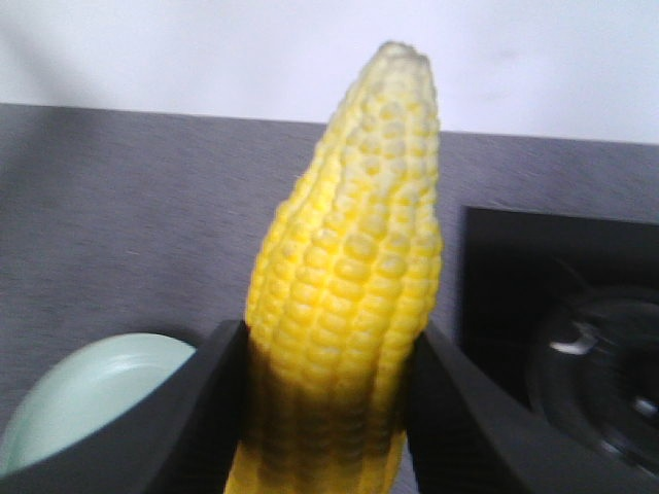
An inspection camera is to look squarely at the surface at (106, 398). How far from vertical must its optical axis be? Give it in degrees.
2

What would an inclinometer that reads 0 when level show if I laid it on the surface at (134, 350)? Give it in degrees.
34

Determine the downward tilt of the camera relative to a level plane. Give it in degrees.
56

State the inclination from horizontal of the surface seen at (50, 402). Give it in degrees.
32

